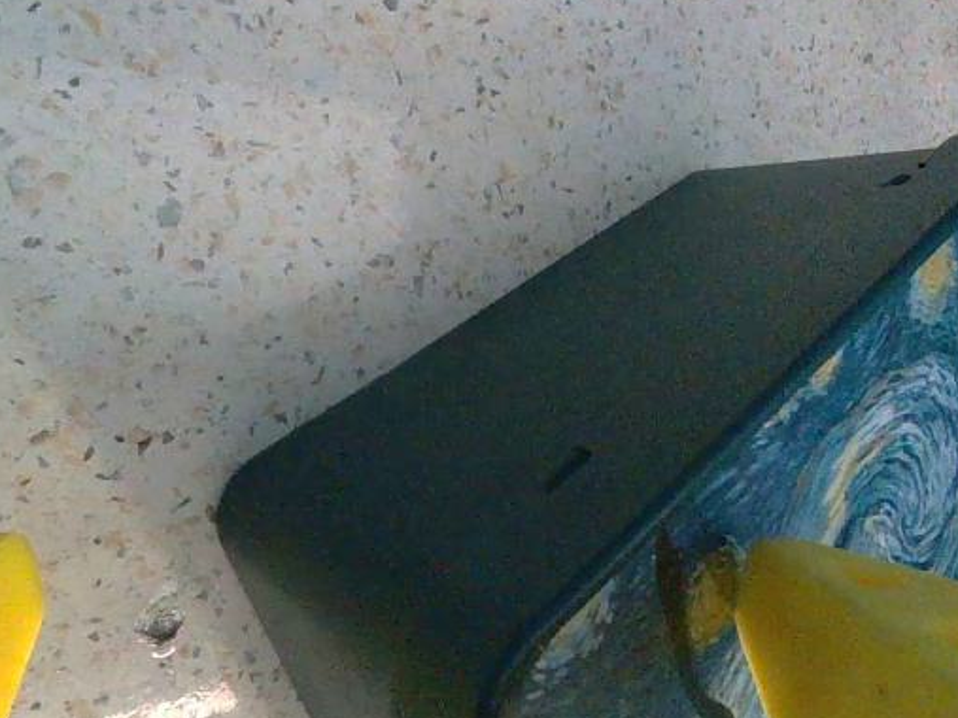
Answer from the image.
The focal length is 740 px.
If the gripper moves 3 cm in the direction it points, is it still short of the starry-print dark-blue tin box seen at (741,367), or not? Format: JSON
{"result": false}
Calculate the tool-frame translation, excluding approach, that aligns the gripper with the starry-print dark-blue tin box. I need it in cm. Format: JSON Count right and up as positive.
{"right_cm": 4.9, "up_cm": 2.0}
